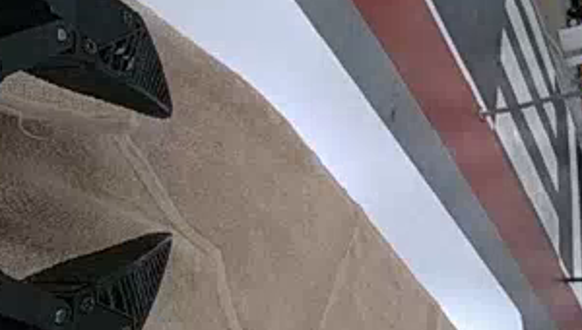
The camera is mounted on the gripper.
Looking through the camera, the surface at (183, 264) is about 0.27 m away.
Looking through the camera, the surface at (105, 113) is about 0.25 m away.
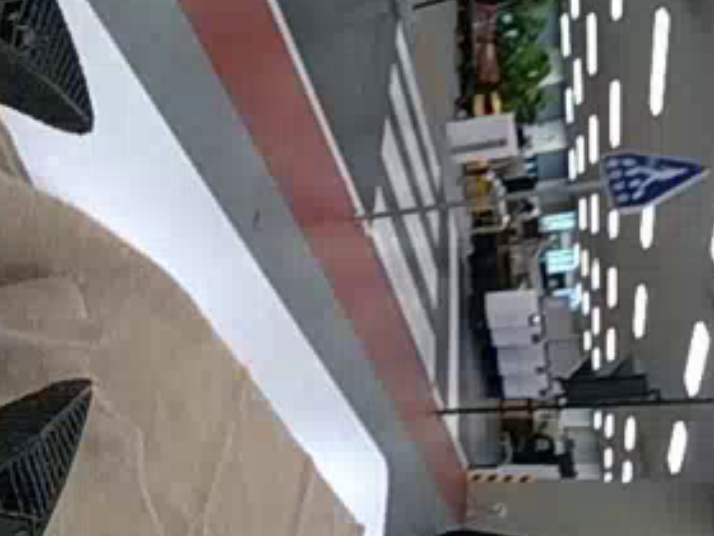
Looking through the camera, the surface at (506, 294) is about 8.69 m away.
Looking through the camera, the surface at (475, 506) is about 6.64 m away.
